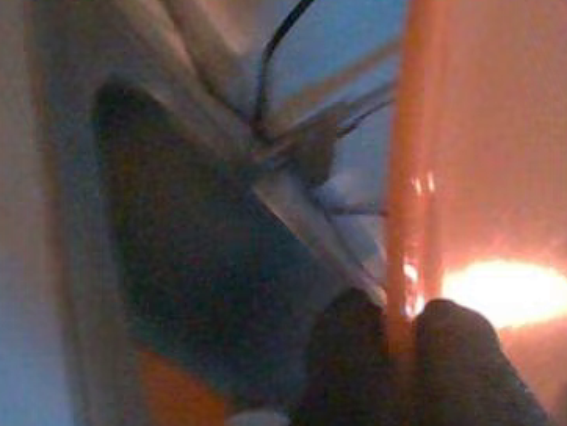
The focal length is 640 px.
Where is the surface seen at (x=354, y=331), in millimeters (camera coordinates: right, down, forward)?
(9, 16, 82)

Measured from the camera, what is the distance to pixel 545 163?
168mm

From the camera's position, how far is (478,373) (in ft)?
0.232

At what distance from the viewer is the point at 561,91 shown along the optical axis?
175 mm

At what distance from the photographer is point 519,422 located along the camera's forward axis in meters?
0.064

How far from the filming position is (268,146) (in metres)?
0.504

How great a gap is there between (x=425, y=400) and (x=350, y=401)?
0.033 feet

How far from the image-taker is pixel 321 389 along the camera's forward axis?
2.85 inches

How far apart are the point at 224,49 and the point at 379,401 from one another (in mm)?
446

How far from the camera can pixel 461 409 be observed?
6.7 centimetres

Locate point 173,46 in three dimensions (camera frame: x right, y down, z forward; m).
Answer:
(-0.068, -0.103, 0.415)

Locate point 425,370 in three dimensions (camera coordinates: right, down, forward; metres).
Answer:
(0.017, 0.019, 0.076)

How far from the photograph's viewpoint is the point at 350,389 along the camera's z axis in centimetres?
7.1

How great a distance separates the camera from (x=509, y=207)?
149 millimetres
